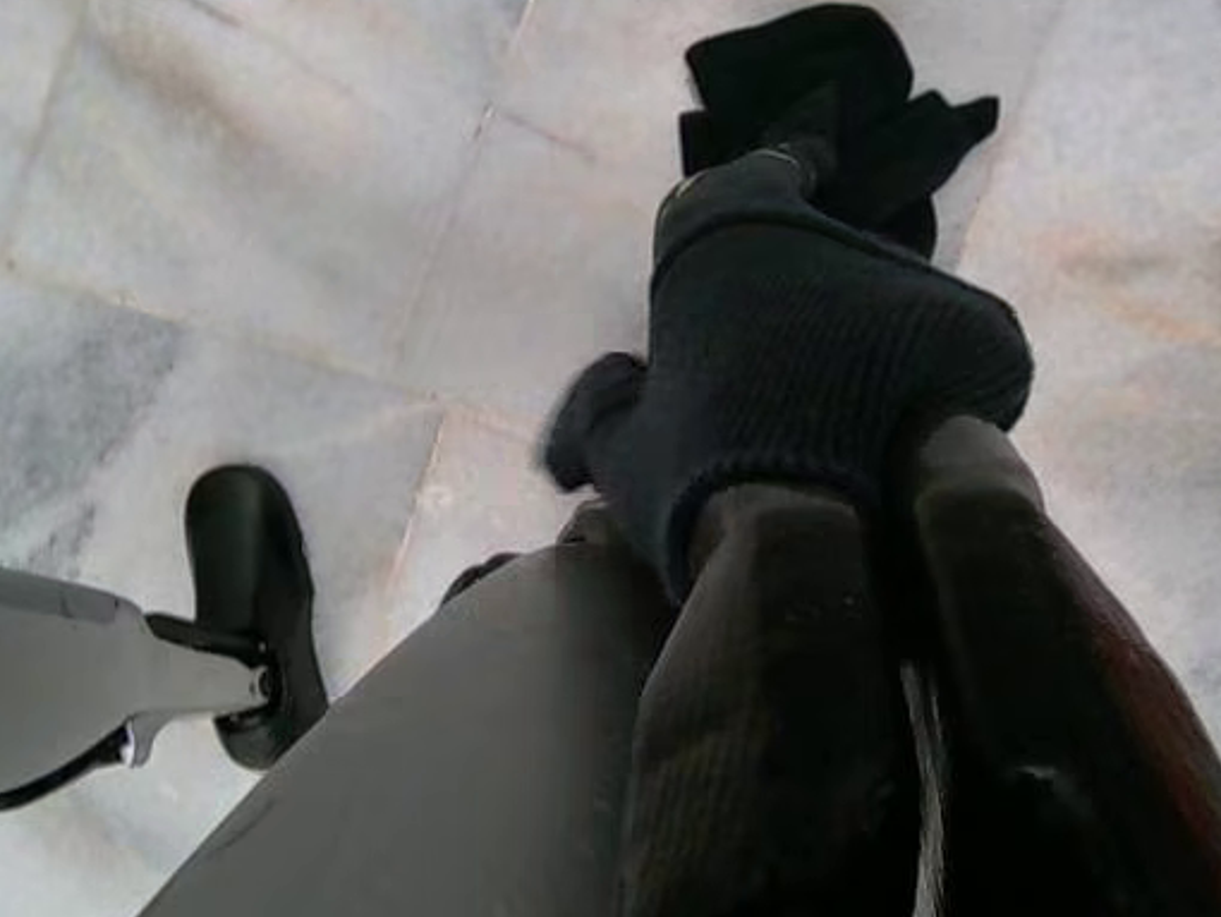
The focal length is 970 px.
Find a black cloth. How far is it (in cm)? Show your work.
Pixel: (829, 63)
Opposite edges: (687, 60), (964, 155)
Span in pixels = √((964 − 687)² + (155 − 60)²) = 293 px
True span ≈ 18.1 cm
Distance from the camera = focal length × true span ÷ span in pixels = 970 × 18.1 ÷ 293 = 59.9 cm
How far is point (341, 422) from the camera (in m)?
0.62
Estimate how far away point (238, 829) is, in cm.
14.1
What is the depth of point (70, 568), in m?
0.63
